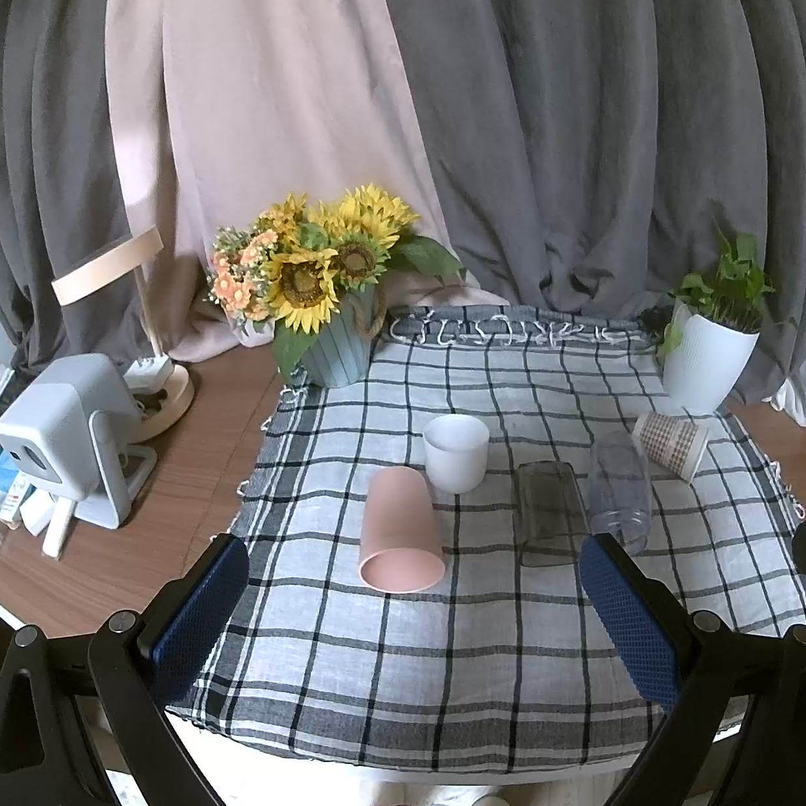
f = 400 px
<question>Tell me the move, in the camera's own directions (left/right, up/down, forward/back), that brings the checked cloth at (492, 671) to where the sunflower pot at (336, 360) is. Give it in meters. No need to be exact. Positive means left and down and forward.</question>
<answer>+0.17, -0.29, +0.27</answer>
<question>The sunflower pot at (336, 360) is fixed in place. Closer to the camera or farther from it: which way does the pink cup at (391, 514) have to go to reach it?</question>
<answer>farther</answer>
<question>To reach the checked cloth at (492, 671) in this image, which way should the pink cup at (391, 514) go vertically?</question>
<answer>down</answer>
<question>is a 0.03 metres opening between the fingers too small for the pink cup at (391, 514)? Write 1 for yes and 0 for no.</question>
<answer>1</answer>
<question>Is the white cup at (452, 440) narrow enough for the jaws at an opening of 0.14 metres? Write 1 for yes and 0 for no.</question>
<answer>1</answer>
<question>Horizontal direction for moving the white cup at (452, 440) to the patterned paper cup at (675, 443)? (left/right)</question>
<answer>right</answer>
<question>Pretend the robot grabs the patterned paper cup at (675, 443) and brings it to the pink cup at (391, 514). Does the gripper carry it left or right in the frame?</question>
<answer>left</answer>
<question>Which way in the image, up or down, should the robot move the patterned paper cup at (675, 443) to put it at the checked cloth at (492, 671)?</question>
<answer>down</answer>
